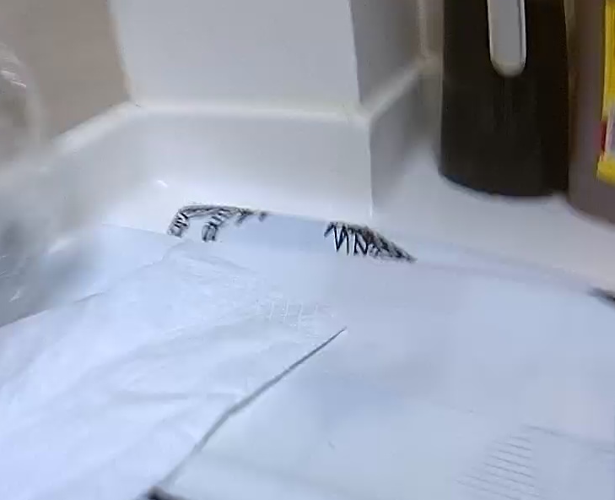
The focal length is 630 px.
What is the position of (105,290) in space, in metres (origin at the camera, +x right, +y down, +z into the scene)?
(-0.091, 0.017, 0.277)

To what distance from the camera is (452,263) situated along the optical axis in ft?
0.919

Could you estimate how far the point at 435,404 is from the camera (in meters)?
0.204

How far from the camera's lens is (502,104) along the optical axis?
1.123 feet

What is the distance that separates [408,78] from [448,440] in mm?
269

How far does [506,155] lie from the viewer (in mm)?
358

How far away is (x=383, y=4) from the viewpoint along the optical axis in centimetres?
35.8

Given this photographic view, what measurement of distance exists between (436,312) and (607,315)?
7.1 centimetres

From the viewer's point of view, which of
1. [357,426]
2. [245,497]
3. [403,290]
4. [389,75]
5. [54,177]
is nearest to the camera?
[245,497]

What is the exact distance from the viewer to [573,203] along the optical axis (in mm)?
355

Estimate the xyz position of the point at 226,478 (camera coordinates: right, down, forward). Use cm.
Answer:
(-2.3, 6.8, 18.0)

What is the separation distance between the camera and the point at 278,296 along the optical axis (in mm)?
265

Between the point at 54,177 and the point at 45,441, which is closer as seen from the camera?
the point at 45,441

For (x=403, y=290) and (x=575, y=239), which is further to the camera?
(x=575, y=239)

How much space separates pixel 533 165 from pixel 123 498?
0.962 ft

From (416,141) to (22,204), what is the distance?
9.76 inches

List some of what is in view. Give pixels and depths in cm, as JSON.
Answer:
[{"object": "dark bottle", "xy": [499, 47], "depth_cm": 31.0}, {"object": "paper napkin", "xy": [128, 385], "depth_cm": 21.8}]

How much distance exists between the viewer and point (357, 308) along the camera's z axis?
0.833 ft
